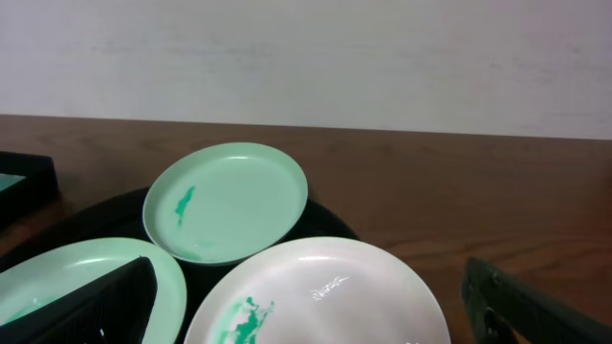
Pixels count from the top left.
If the image were mistakenly rotated 180 degrees, which side of centre would the black tray at pixel (111, 219) land on, right or left?
Answer: Right.
Coming at the pale green round disc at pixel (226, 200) from the side opposite the gripper: is that from the left or right in the image?
Answer: Left.
Which way should the black tray at pixel (111, 219) be pushed to move it toward the nearest side edge of the photo, right or left?
Answer: Left.
